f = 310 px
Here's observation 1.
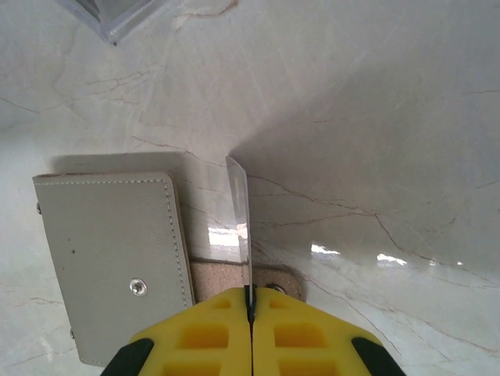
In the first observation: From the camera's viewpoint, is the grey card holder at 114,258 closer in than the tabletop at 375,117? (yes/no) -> no
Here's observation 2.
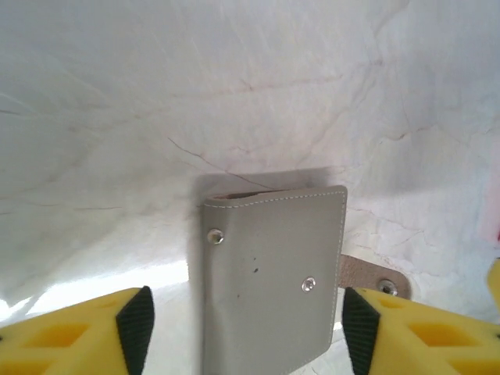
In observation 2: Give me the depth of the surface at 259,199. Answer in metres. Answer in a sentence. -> I'd estimate 0.138 meters.
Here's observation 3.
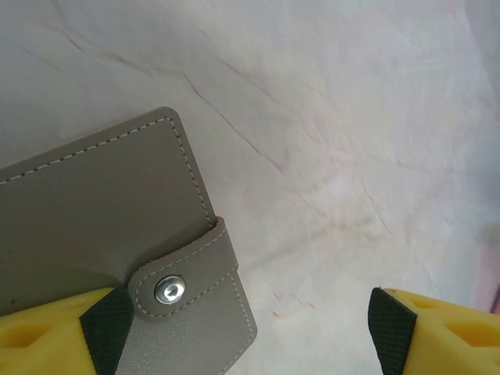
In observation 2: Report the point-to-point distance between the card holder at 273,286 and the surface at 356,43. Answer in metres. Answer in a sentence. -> It comes to 0.140 meters.
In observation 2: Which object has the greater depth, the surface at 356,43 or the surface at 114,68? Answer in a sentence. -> I'd go with the surface at 356,43.
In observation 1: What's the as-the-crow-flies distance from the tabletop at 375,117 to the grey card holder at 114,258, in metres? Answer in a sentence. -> The distance is about 0.124 meters.
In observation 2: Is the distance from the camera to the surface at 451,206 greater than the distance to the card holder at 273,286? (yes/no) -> yes
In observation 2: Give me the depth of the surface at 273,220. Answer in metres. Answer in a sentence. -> The surface at 273,220 sits about 0.144 meters away.
